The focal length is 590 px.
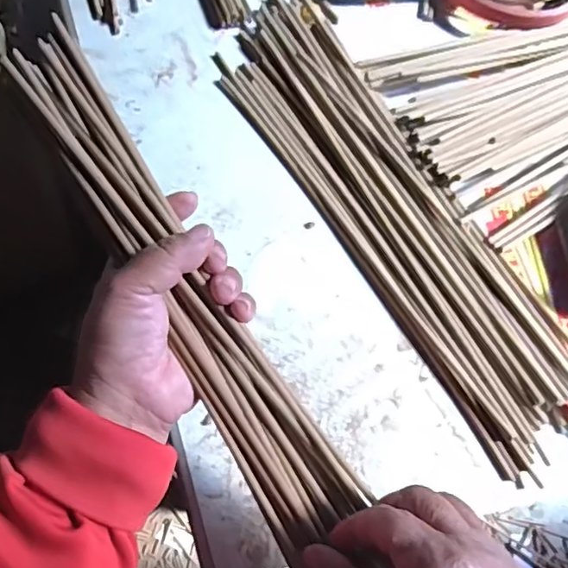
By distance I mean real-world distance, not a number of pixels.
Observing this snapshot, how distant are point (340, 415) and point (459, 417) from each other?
0.260ft

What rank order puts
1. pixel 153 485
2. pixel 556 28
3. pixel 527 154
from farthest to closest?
pixel 556 28 > pixel 527 154 > pixel 153 485

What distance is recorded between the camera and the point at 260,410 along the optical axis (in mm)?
305

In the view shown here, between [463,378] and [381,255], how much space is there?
0.10 meters

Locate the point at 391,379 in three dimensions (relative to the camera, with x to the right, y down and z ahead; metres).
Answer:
(0.070, 0.069, 0.410)

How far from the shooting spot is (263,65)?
0.50 metres

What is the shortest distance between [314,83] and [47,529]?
38.2 cm

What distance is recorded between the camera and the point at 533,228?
0.47 m

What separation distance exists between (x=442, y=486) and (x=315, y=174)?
0.776 ft

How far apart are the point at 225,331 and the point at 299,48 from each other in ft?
0.93

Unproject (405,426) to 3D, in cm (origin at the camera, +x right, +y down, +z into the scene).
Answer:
(7.9, 9.9, 39.8)

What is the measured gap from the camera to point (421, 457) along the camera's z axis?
390mm

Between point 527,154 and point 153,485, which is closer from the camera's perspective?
point 153,485

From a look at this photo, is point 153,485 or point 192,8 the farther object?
point 192,8

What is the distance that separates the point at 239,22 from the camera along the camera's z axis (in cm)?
51.2

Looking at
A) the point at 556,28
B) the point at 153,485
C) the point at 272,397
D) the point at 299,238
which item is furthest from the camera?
the point at 556,28

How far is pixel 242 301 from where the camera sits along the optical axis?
0.30 m

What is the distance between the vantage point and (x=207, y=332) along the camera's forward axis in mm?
303

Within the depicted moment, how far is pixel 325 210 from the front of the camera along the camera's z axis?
0.45 metres

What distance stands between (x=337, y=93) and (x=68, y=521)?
0.37m

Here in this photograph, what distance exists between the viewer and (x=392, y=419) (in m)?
0.40

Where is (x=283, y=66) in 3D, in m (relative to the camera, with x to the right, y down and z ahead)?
(-0.006, -0.159, 0.501)

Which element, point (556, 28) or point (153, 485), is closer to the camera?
point (153, 485)
